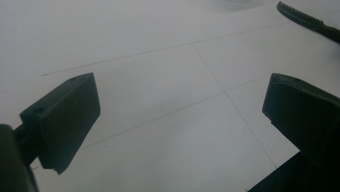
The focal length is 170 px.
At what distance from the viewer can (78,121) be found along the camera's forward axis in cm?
7.3

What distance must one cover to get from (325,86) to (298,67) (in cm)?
5.3

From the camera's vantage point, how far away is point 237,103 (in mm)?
232

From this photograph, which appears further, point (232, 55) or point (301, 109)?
point (232, 55)

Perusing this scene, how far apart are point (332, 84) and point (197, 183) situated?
0.308 meters

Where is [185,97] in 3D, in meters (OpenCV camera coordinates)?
(0.018, 0.002, 0.216)

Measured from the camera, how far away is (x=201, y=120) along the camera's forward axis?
0.676ft

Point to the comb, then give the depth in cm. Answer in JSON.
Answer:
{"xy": [309, 19], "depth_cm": 38.0}

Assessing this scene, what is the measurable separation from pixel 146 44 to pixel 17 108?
0.534 ft

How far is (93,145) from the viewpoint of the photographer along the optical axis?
164 mm

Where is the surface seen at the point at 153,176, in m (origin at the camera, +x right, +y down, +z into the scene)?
(-0.016, 0.076, 0.163)

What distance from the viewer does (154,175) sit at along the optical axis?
6.45 inches

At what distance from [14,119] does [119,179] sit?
112mm

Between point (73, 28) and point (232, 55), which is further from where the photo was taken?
point (232, 55)

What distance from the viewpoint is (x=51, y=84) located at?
0.601 ft

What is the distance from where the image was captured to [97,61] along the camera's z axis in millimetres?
211

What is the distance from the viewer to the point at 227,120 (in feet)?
0.705

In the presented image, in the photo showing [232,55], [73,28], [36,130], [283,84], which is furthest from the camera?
[232,55]
